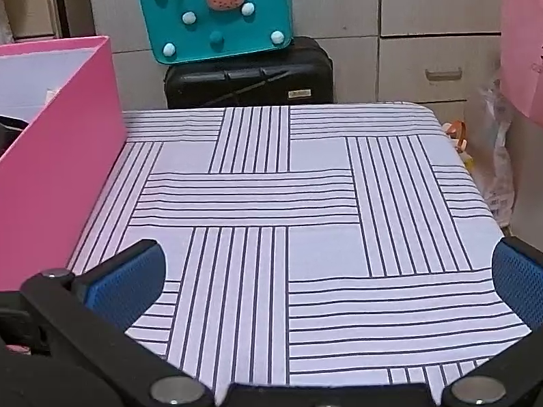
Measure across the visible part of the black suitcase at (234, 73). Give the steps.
Actual size ~ 35.8 cm
Endpoints: (164, 76), (333, 69)
Size in the image = sqrt((333 - 164)**2 + (76 - 69)**2) = 169 px
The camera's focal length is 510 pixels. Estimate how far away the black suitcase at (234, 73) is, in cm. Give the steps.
Depth = focal length * actual size / size in the image = 510 * 35.8 / 169 = 108.0 cm
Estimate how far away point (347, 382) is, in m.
0.259
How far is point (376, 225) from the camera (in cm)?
38.6
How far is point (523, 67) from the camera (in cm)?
101.3
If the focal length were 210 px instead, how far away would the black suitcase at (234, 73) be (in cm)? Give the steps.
Depth = focal length * actual size / size in the image = 210 * 35.8 / 169 = 44.5 cm
